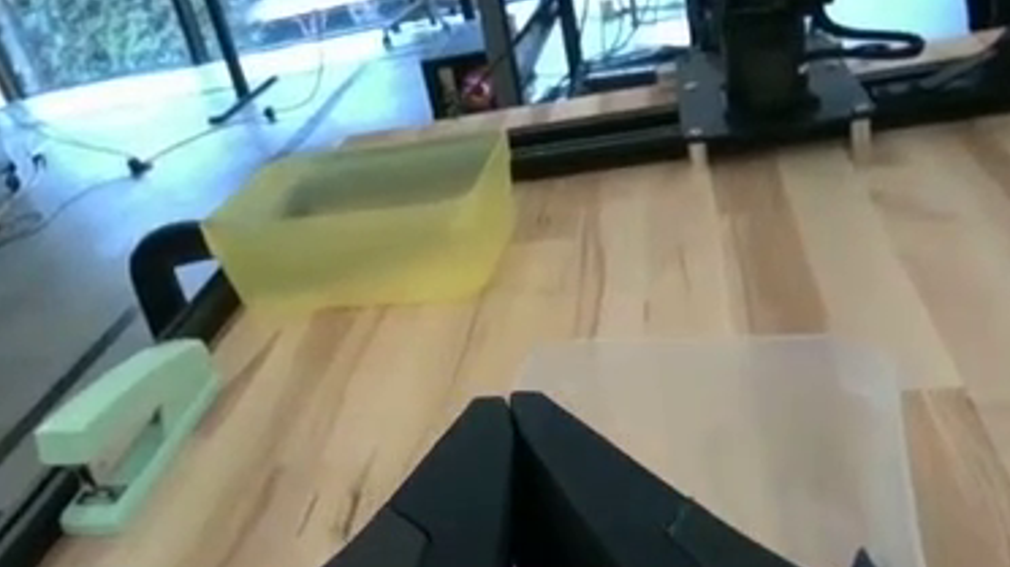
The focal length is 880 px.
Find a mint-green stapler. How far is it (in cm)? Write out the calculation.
Pixel: (115, 432)
Opposite edges: (76, 395), (169, 464)
Apparent size = √((169 − 76)² + (464 − 395)²) = 116 px
Actual size ≈ 5.9 cm
Depth = focal length × actual size ÷ apparent size = 880 × 5.9 ÷ 116 = 44.8 cm
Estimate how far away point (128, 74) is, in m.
4.797
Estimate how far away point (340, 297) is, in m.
0.555
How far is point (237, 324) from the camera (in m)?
0.571
